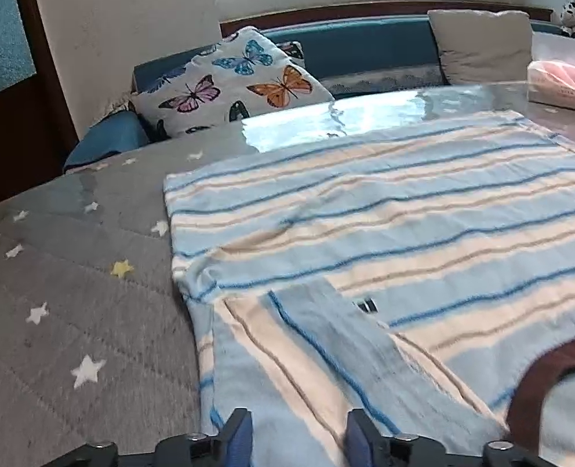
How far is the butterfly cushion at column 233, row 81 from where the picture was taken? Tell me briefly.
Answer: Looks like 59.3 in.
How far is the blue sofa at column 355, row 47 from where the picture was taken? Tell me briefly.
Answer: Looks like 71.3 in.
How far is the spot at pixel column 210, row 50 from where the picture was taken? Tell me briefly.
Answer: Looks like 63.3 in.
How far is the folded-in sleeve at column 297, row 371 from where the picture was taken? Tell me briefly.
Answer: Looks like 7.1 in.
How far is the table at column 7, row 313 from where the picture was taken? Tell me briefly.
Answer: Looks like 11.6 in.
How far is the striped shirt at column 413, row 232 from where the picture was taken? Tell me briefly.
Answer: Looks like 11.1 in.
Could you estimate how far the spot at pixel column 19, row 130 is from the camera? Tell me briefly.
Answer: About 74.9 in.
